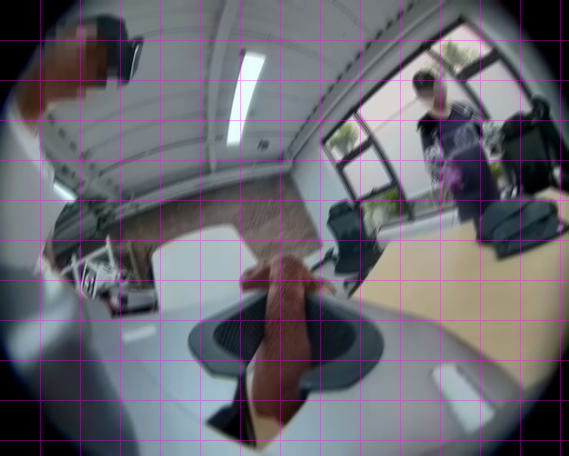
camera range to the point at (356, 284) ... 148 centimeters
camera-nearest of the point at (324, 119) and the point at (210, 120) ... The point at (210, 120)
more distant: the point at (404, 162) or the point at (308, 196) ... The point at (308, 196)
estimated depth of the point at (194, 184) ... 209 centimeters
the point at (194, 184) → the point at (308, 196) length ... 251 centimeters
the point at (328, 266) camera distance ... 287 centimeters
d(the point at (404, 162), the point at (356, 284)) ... 194 centimeters
